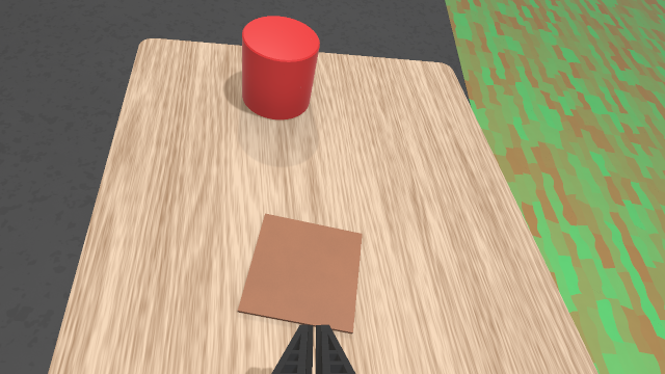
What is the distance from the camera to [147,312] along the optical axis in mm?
228

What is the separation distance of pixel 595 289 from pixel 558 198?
40.2 cm

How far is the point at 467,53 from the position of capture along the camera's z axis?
223.4 cm

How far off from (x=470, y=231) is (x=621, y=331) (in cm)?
142.4

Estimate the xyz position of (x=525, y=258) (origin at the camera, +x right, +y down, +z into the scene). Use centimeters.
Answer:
(14.7, 5.4, 30.0)

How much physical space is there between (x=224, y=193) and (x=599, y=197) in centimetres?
189.1

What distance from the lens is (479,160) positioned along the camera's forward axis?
0.36m

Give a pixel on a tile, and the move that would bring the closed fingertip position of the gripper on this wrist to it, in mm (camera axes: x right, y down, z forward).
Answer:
(303, 274), offset (-11, -5, 90)

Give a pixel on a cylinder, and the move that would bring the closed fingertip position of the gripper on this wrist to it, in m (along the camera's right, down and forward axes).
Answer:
(278, 67), offset (-0.033, -0.153, 0.130)

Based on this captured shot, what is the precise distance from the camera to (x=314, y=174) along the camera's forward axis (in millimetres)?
312

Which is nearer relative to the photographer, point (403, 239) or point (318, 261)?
point (318, 261)

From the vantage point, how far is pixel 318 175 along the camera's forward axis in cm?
31.2

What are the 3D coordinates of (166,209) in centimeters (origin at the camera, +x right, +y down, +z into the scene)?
(-11.4, 1.5, 27.0)

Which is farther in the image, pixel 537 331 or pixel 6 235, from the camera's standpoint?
pixel 537 331

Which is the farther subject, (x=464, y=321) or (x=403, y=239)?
(x=403, y=239)

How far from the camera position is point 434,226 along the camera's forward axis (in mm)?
302

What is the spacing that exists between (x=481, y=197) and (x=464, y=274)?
7.8 centimetres

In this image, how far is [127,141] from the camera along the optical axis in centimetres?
29.8

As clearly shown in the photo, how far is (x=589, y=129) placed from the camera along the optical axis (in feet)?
6.59
